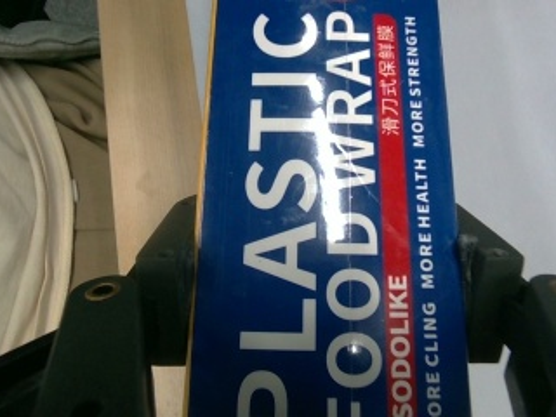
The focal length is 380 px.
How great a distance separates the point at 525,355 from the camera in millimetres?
61

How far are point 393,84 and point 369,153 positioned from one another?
1.6 centimetres

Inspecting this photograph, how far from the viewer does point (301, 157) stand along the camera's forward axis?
2.79 inches

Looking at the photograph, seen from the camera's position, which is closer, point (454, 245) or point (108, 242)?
point (454, 245)

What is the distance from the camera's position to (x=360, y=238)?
0.225 feet

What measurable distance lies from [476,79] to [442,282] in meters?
0.211

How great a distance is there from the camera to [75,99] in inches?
11.87

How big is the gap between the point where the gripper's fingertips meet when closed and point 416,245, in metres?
0.045

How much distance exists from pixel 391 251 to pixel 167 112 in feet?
0.793

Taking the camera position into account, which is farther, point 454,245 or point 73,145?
point 73,145

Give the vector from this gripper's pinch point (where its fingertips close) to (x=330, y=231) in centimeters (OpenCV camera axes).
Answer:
(-0.3, -0.2, -4.3)

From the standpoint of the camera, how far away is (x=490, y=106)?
0.226 metres

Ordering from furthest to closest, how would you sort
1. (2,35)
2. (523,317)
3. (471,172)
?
(2,35) → (471,172) → (523,317)

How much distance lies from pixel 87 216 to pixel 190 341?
24.0 cm

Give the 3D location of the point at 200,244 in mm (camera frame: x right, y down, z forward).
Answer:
(-14, 7, 71)

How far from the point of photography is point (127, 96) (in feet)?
0.925

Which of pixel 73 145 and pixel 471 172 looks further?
pixel 73 145

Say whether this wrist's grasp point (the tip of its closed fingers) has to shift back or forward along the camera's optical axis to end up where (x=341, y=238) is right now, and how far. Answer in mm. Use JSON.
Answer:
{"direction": "back", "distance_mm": 44}

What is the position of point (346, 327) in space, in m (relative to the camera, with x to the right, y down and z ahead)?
(0.012, 0.021, 0.066)

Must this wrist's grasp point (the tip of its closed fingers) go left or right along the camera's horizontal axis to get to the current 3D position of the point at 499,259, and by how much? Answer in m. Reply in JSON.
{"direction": "right", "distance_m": 0.026}

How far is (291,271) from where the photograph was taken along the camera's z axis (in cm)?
6.8

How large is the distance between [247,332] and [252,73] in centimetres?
5.0

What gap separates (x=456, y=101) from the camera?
230 mm

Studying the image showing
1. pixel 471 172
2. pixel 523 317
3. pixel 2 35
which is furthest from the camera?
pixel 2 35

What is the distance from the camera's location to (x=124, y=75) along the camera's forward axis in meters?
0.286

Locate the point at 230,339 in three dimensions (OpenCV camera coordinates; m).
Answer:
(-0.009, 0.024, 0.068)

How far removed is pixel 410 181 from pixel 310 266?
0.025 m
